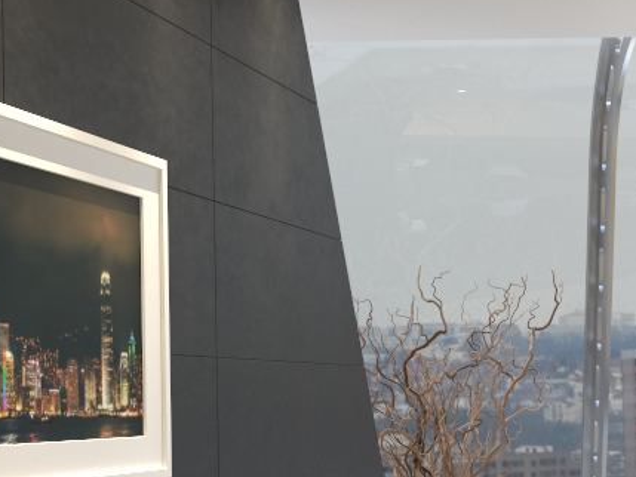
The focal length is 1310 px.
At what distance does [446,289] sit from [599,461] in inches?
45.5

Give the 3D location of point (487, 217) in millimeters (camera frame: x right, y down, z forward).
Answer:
(834, -107, 6477)

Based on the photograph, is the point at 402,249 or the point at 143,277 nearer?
the point at 143,277

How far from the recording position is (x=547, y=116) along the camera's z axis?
636cm

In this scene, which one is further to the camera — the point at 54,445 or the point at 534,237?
the point at 534,237

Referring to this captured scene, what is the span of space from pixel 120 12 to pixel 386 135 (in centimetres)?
322

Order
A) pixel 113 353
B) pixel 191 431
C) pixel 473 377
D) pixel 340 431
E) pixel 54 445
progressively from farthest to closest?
pixel 473 377
pixel 340 431
pixel 191 431
pixel 113 353
pixel 54 445

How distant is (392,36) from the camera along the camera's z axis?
207 inches

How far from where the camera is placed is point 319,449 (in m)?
4.31

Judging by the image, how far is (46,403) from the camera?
113 inches

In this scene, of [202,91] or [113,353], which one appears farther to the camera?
[202,91]

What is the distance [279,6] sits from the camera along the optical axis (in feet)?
13.9

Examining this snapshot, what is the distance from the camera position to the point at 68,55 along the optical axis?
10.1 ft

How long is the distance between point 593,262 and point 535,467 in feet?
3.66

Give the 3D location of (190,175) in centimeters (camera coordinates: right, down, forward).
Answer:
(-34, -17, 359)

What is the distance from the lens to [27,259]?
2.85 metres

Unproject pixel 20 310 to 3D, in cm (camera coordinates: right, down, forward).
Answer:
(-62, 15, 281)

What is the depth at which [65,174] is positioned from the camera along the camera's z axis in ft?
9.83

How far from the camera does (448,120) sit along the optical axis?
638 centimetres

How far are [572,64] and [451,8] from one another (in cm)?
149

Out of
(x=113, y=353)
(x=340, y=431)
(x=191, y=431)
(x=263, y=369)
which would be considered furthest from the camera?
(x=340, y=431)

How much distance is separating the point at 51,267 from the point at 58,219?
112mm

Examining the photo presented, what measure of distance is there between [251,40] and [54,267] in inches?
52.0
